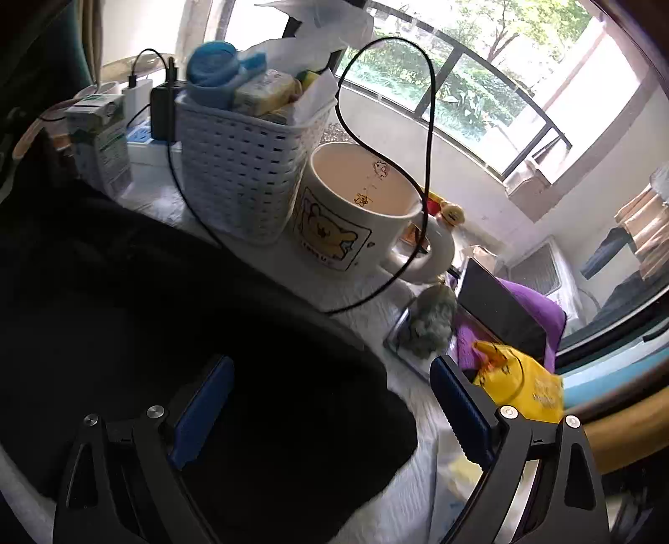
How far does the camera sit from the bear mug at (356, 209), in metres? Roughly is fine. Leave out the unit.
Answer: 0.15
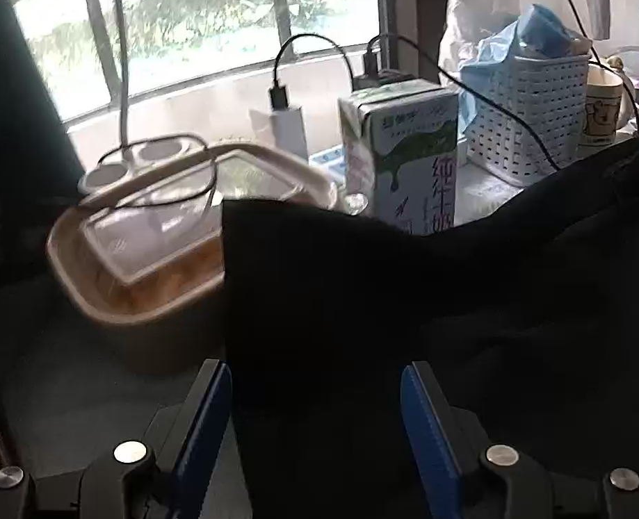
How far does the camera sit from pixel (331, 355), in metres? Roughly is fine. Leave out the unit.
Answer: 0.19
